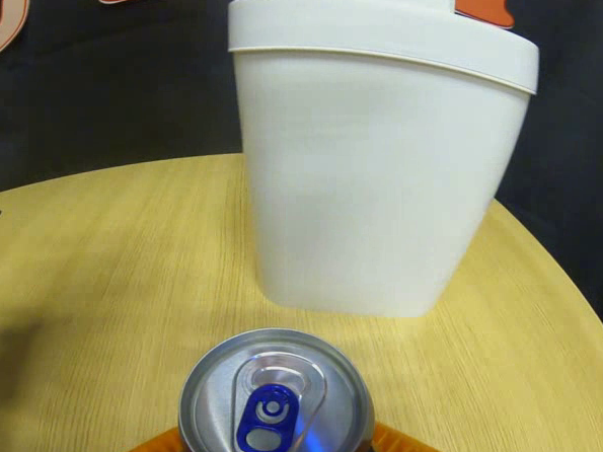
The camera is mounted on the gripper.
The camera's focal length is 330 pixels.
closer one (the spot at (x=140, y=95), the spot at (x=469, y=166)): the spot at (x=469, y=166)
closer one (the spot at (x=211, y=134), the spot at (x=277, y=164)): the spot at (x=277, y=164)
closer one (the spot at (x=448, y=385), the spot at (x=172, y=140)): the spot at (x=448, y=385)
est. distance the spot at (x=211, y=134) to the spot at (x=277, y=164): 33.3 cm
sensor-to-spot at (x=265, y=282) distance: 28.0 cm
